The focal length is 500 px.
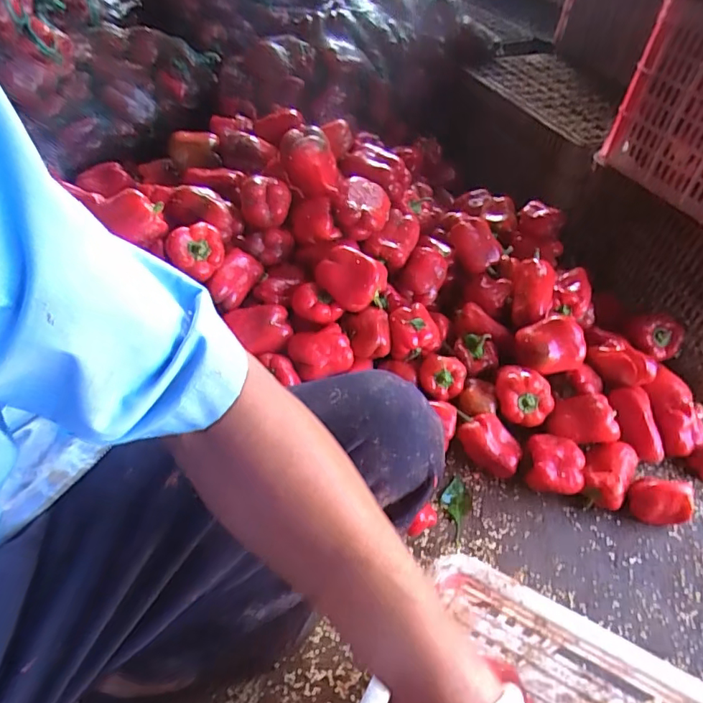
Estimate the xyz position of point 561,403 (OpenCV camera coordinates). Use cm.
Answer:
(37.1, 9.2, 87.1)

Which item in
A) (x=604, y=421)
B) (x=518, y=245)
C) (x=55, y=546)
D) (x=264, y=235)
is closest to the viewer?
(x=55, y=546)

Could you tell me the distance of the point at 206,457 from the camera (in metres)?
0.317

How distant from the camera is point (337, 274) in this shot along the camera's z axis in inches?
35.57

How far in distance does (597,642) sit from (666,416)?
57.4 cm

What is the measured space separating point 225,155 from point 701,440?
1.248 meters

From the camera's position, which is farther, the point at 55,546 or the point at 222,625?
the point at 222,625

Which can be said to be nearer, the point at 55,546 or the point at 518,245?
the point at 55,546

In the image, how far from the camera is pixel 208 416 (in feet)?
0.988

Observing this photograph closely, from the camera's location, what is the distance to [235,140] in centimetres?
135.3

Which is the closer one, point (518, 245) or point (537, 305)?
point (537, 305)

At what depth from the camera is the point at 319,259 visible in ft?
3.102

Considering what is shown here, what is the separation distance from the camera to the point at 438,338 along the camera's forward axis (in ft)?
3.025

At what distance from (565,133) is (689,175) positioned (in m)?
0.776

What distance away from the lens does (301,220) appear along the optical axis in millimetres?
1097

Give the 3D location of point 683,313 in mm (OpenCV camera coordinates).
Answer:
(673, -77, 983)

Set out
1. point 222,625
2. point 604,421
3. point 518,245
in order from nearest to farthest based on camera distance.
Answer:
point 222,625 → point 604,421 → point 518,245

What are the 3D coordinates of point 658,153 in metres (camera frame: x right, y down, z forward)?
(0.642, -0.415, 1.014)

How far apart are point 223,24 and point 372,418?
2209mm

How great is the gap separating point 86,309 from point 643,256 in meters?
1.186

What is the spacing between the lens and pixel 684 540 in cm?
76.5

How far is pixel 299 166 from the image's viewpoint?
106.5 cm

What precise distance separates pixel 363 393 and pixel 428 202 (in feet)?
3.331
